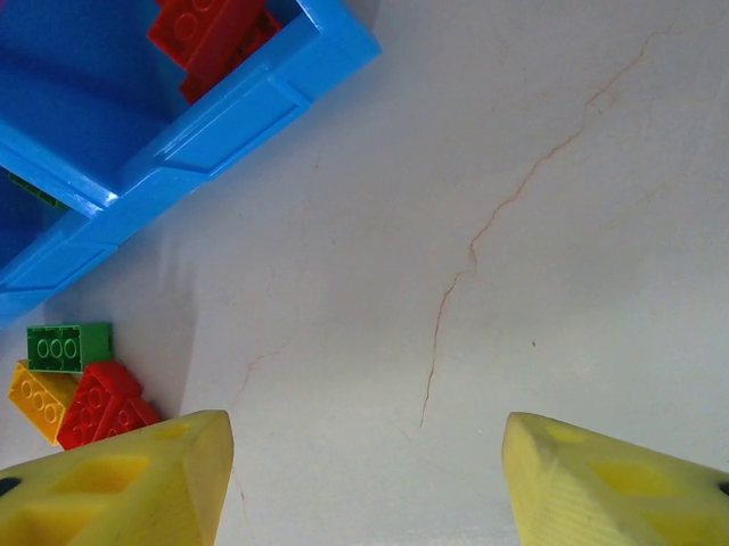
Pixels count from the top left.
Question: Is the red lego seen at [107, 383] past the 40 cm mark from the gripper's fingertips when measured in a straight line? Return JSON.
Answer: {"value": false}

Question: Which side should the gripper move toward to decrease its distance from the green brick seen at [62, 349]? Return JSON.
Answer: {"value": "left"}

